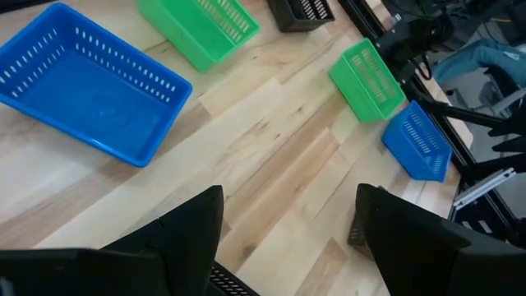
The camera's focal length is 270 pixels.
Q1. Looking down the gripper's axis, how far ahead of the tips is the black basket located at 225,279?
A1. The approach depth from the fingertips to the black basket located at 225,279 is about 0.128 metres.

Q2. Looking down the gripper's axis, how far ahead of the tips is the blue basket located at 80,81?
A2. The approach depth from the fingertips to the blue basket located at 80,81 is about 0.224 metres.

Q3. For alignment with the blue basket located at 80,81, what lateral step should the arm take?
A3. Laterally, the blue basket located at 80,81 lies away from the gripper tips by 0.230 metres left.

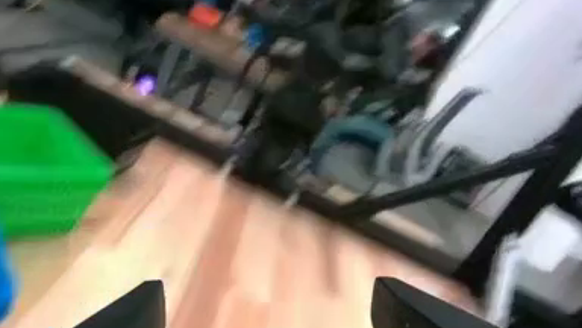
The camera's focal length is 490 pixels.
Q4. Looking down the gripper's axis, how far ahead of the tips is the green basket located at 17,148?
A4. The approach depth from the fingertips to the green basket is about 0.353 metres.

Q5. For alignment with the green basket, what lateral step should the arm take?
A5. Laterally, the green basket lies away from the gripper tips by 0.203 metres left.

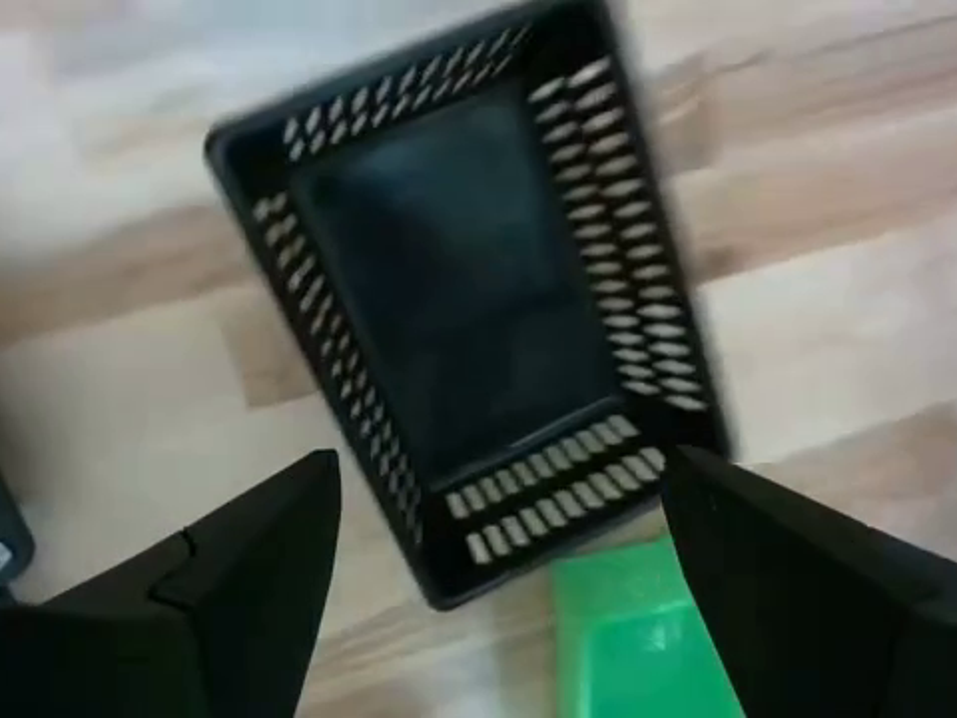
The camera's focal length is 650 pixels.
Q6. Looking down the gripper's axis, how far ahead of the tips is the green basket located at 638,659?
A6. The approach depth from the fingertips to the green basket located at 638,659 is about 0.141 metres.

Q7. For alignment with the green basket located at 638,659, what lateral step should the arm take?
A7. Laterally, the green basket located at 638,659 lies away from the gripper tips by 0.082 metres right.

